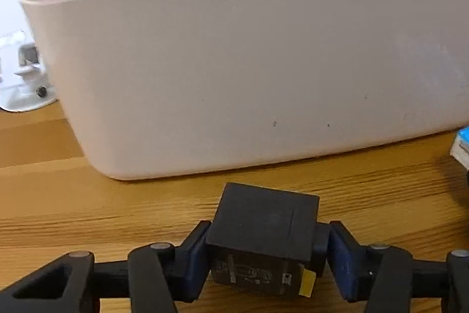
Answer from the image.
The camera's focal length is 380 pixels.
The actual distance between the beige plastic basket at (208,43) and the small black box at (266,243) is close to 0.081 metres.
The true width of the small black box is 0.044 metres.
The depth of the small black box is 0.129 metres.
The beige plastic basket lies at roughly 0.148 metres from the camera.
